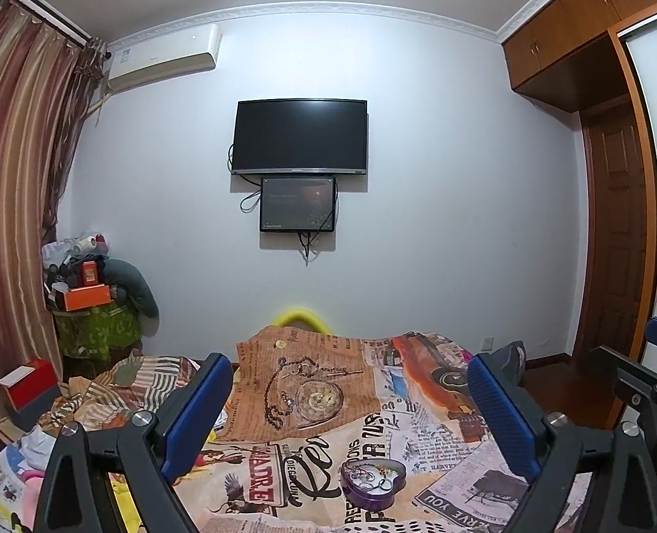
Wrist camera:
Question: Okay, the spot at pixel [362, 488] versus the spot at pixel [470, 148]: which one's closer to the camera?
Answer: the spot at pixel [362, 488]

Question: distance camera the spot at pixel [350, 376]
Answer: 31.5 in

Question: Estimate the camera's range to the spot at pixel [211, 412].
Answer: 3.9 in

